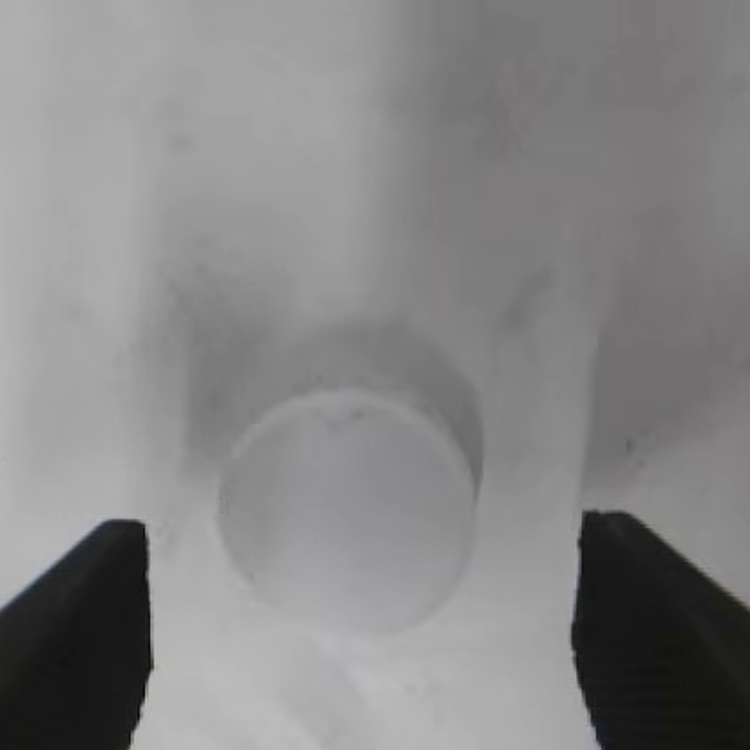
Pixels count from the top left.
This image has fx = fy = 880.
(1) I need to line up with the white cap located at (348,507). How far sideways?
Solution: 0.2 cm to the left
(2) What's the approach-axis offset to the white cap located at (348,507) from the fingertips?
Solution: 2.1 cm
